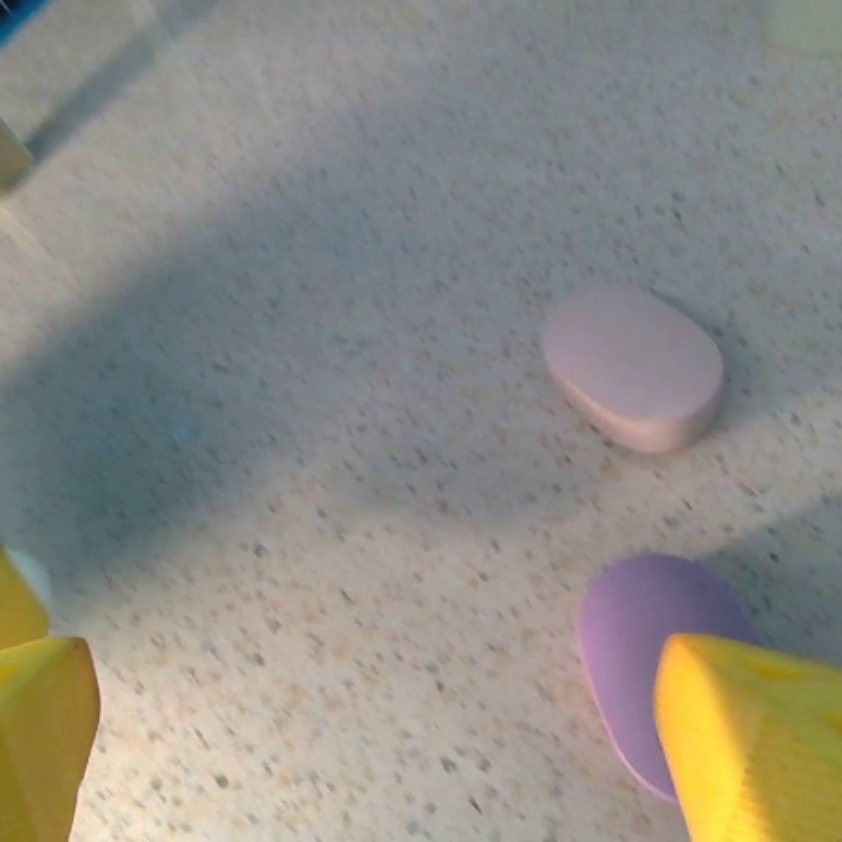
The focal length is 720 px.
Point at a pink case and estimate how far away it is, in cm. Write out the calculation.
Pixel: (638, 367)
Edges: (565, 301), (706, 431)
Apparent span = √((706 − 565)² + (431 − 301)²) = 192 px
True span ≈ 6.0 cm
Distance from the camera = focal length × true span ÷ apparent span = 720 × 6.0 ÷ 192 = 22.5 cm
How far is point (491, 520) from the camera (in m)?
0.23
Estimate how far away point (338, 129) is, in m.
0.38
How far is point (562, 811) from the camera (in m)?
0.18
